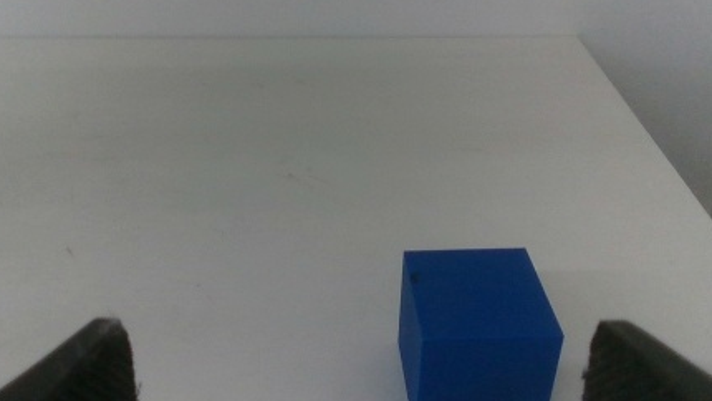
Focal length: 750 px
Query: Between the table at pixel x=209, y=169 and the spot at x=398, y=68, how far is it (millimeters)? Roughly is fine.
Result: 198
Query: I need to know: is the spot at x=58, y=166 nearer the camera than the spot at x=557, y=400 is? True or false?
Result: false
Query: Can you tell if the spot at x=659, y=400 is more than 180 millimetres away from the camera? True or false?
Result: false
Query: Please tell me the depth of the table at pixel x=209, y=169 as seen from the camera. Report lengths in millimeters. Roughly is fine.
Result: 448
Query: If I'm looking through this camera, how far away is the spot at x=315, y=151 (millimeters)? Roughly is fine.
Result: 470
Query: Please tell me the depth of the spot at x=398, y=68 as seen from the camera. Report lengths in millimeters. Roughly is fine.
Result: 580
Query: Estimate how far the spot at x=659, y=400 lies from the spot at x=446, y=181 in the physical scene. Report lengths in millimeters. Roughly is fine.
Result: 346
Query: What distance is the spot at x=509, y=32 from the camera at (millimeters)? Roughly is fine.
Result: 640
